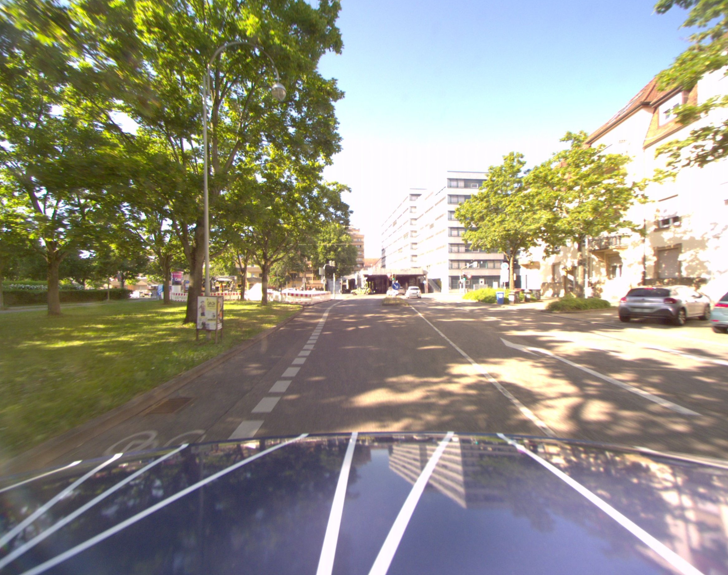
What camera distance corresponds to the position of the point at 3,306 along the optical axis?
18561 mm

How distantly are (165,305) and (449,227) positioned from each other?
58.3 m

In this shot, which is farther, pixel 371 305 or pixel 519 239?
pixel 519 239

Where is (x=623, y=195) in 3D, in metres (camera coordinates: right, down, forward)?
(13.74, -4.89, 15.57)

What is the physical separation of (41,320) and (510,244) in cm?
3191

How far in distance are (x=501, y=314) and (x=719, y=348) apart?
8576 mm

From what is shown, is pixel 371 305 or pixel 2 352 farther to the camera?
pixel 371 305

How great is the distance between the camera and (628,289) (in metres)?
22.1

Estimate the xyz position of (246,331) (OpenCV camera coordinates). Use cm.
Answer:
(-426, 160, 1004)

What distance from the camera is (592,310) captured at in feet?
55.5

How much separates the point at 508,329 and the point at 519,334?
133 centimetres

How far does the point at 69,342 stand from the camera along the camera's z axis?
836 cm

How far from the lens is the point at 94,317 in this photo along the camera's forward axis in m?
15.1

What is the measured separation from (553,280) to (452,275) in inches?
1352

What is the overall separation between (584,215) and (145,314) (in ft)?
81.3

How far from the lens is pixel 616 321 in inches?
511

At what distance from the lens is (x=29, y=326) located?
38.7 ft

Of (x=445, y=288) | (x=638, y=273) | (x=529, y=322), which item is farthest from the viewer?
(x=445, y=288)

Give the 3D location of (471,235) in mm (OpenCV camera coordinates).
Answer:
(10366, -5066, 27968)

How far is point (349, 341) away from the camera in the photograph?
8.54 metres

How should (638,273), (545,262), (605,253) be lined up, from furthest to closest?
(545,262) → (605,253) → (638,273)

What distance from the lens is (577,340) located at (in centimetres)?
888

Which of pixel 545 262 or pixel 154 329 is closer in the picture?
pixel 154 329
